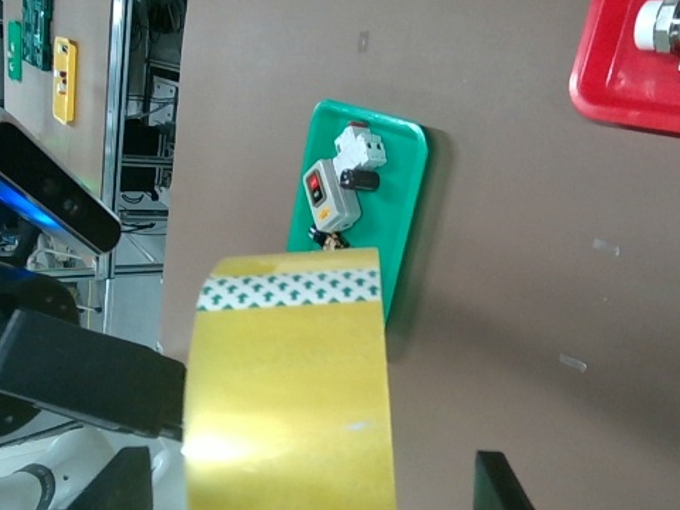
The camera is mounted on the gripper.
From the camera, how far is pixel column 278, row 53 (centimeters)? 101.8 cm
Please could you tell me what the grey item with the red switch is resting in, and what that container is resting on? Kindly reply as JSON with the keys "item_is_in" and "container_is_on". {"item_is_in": "green tray", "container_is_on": "brownish work surface"}
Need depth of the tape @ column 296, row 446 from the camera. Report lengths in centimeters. 11.2 cm
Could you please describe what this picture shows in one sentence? A robot's wrist camera looks down on a brownish work surface with a green tray of small electrical-looking parts, part of a red tray in the upper right corner, and a large yellow object with a patterned strip in the foreground.
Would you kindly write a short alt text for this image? Robot workspace seen from above, with colourful trays of small parts and a shiny yellow object in front.
